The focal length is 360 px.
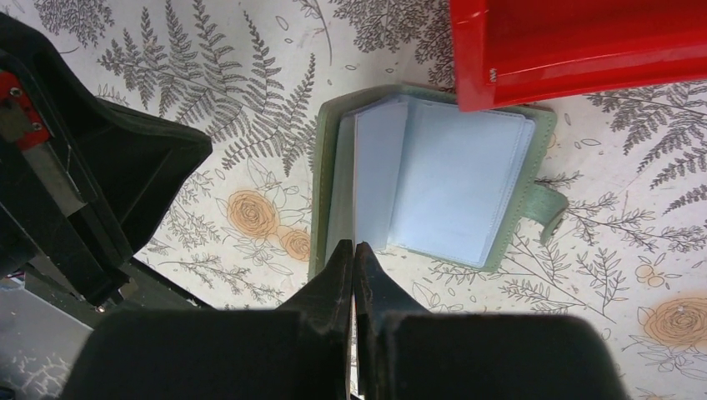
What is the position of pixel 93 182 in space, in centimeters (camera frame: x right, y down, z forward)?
(-8.6, -0.7, 11.6)

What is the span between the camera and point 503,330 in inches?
1.26

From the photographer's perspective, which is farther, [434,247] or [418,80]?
[434,247]

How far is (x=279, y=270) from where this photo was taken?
278mm

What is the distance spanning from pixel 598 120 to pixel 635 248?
0.276ft

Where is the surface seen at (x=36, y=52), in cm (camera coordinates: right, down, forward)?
(-8.3, -3.9, 9.3)

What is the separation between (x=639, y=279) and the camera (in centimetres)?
21.7

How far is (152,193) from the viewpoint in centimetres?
17.6

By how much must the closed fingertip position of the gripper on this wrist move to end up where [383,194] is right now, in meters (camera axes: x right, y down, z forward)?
(0.015, -0.023, 0.042)

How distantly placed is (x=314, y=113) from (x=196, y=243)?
0.495 feet

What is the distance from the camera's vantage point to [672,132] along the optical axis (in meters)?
0.177

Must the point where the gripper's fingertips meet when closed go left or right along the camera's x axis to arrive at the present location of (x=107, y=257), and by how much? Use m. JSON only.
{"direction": "left", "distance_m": 0.098}

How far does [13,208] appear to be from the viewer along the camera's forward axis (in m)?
0.094

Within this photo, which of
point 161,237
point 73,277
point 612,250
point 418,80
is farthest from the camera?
point 161,237

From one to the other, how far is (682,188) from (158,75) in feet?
1.005

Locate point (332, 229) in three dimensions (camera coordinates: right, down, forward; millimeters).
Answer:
(-10, 11, 151)

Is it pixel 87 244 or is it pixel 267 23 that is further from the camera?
pixel 267 23

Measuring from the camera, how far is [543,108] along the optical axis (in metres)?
0.184

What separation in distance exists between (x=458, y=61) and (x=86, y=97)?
12.3 cm

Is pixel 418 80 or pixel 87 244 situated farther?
pixel 418 80

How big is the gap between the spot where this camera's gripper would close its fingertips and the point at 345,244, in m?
0.014

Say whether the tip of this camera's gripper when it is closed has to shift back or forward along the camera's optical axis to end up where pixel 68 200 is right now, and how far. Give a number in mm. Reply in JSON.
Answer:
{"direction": "back", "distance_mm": 40}

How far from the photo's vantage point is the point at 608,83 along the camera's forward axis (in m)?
0.144

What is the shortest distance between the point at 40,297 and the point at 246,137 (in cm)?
32.0

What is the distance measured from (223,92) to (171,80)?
0.036m

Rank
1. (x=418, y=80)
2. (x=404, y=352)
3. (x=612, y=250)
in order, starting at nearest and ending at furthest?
(x=404, y=352)
(x=418, y=80)
(x=612, y=250)

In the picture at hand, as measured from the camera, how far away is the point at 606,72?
14.2cm
